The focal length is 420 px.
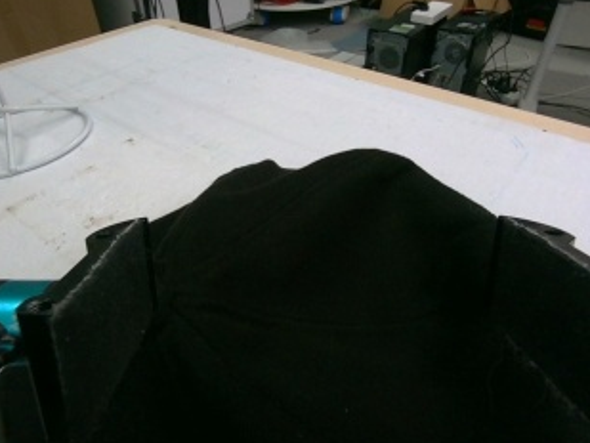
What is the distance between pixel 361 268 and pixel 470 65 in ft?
5.42

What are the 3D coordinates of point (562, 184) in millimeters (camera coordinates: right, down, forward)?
(200, -28, 319)

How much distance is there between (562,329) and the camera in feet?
0.26

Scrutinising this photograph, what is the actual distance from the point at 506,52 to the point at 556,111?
586 mm

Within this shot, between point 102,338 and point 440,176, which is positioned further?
point 440,176

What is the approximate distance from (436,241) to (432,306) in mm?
32

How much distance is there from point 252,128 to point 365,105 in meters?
0.12

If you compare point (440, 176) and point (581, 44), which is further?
point (581, 44)

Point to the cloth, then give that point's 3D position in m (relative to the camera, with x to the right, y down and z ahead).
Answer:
[331,310], at (0.015, 0.038, 0.177)

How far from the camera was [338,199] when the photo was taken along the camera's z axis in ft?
0.66

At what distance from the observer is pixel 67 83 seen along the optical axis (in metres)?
0.49

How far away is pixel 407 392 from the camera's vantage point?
0.15 metres

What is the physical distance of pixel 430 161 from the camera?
345 mm

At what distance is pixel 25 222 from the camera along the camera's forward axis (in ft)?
0.96

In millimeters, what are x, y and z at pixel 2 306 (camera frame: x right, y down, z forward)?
(-50, 15, 69)

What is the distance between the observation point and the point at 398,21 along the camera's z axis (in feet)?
5.11

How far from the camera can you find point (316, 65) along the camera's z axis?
513 mm

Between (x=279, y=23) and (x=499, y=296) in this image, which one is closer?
(x=499, y=296)
